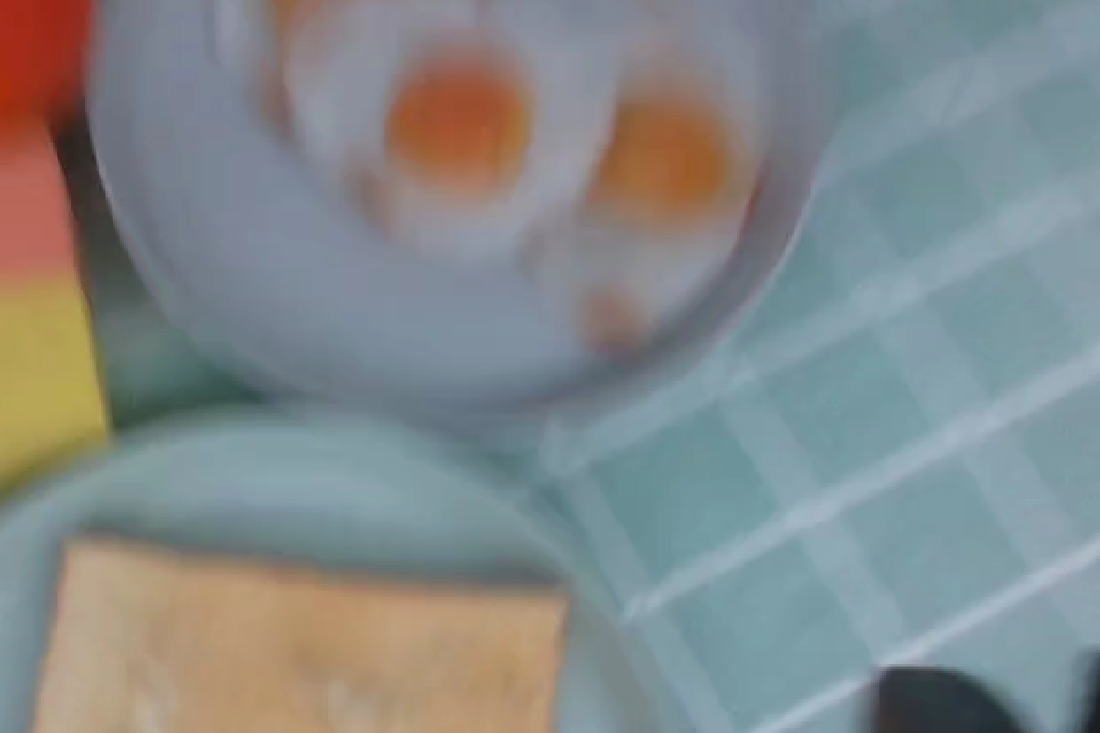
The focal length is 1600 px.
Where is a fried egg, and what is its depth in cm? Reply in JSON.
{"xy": [456, 94], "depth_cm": 44.1}
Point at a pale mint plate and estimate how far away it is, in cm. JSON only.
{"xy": [337, 493], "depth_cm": 39.1}
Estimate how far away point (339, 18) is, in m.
0.450
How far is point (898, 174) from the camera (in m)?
0.447
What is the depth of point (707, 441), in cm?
41.6
